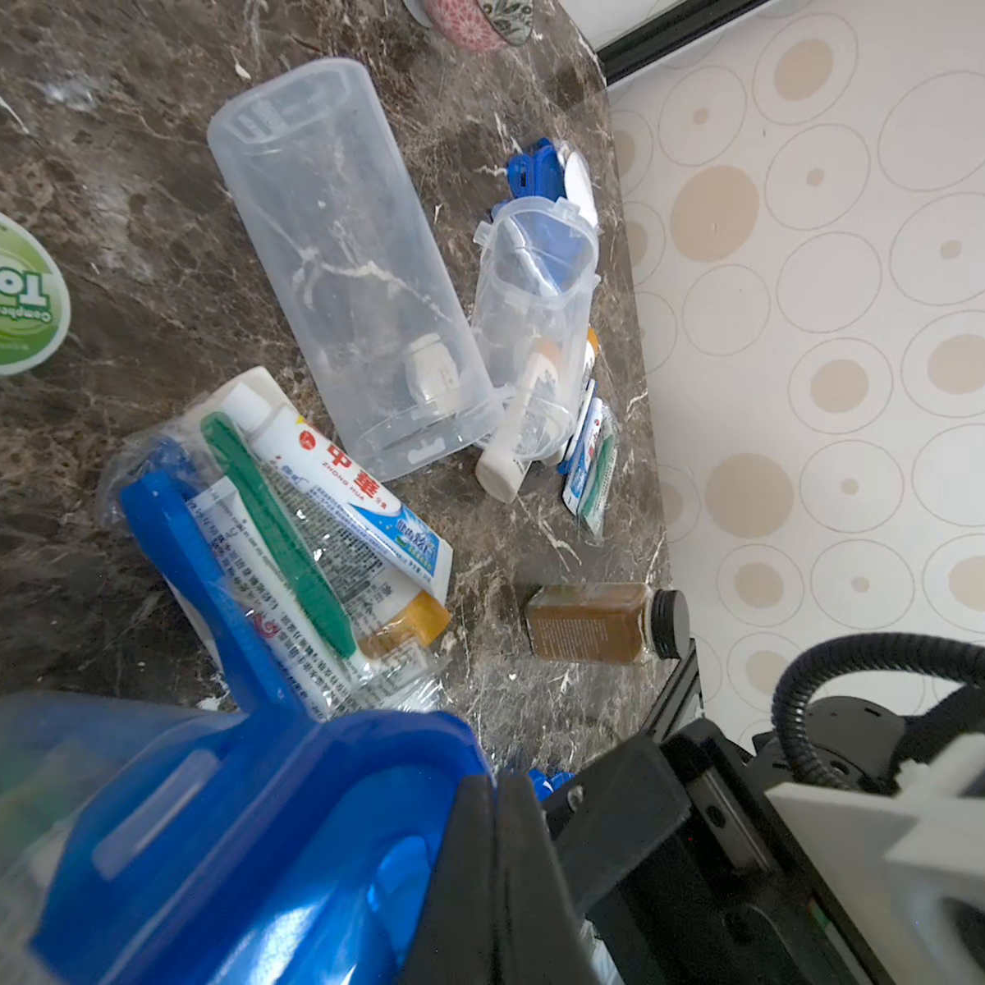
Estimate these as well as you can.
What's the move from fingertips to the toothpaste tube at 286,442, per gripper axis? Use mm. 67 millimeters to the left, 19 millimeters up, 108 millimeters forward
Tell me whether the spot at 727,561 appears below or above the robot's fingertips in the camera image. above
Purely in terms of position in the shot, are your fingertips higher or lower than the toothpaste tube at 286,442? lower
